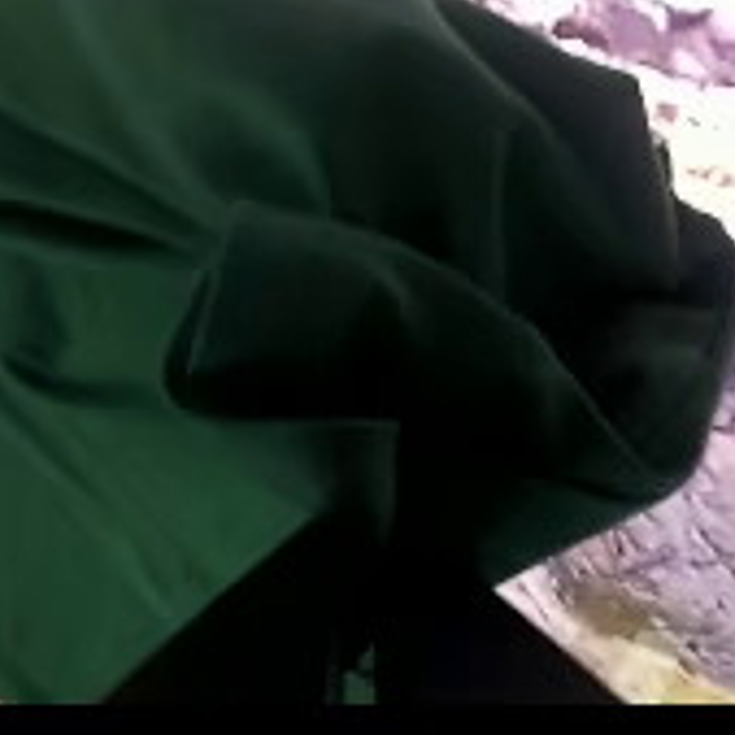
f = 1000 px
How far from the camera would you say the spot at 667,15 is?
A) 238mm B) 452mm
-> A)
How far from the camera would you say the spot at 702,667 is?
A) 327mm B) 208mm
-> A)
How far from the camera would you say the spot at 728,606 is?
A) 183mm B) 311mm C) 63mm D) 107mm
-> B)
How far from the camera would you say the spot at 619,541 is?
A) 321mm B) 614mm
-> A)
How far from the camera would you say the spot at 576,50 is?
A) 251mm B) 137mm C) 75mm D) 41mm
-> A)
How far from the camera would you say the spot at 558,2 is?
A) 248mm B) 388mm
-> A)
